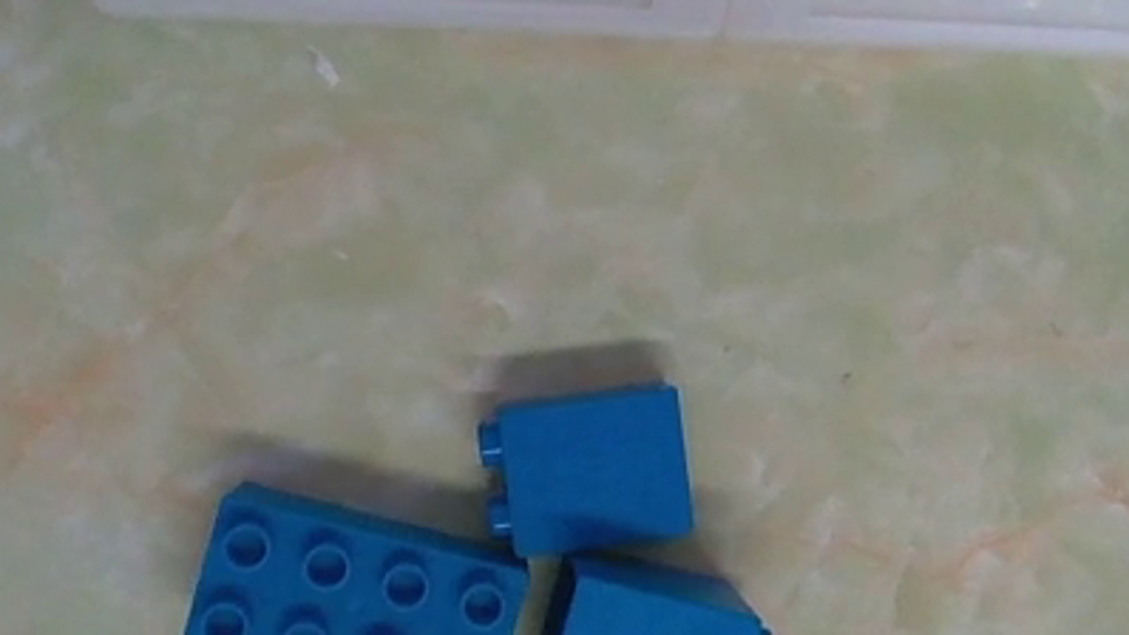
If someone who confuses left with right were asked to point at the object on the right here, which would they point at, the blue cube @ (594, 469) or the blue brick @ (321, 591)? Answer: The blue brick.
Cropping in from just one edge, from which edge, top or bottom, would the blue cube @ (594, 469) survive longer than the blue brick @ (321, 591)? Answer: Bottom.
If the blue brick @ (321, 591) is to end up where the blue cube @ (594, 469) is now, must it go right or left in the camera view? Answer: Right.
